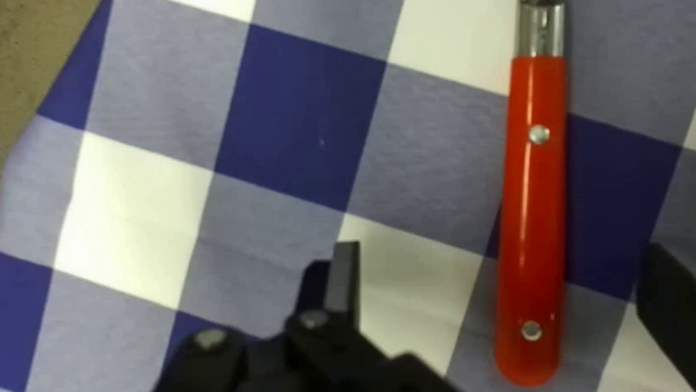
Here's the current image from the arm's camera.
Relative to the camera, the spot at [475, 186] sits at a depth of 16.6 cm.
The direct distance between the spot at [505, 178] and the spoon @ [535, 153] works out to 1.0 cm.
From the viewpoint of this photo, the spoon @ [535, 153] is 15.0 cm away.
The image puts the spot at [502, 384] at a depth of 17.0 cm.
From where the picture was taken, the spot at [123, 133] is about 18.5 cm away.
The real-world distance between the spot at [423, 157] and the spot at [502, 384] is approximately 6.8 cm.
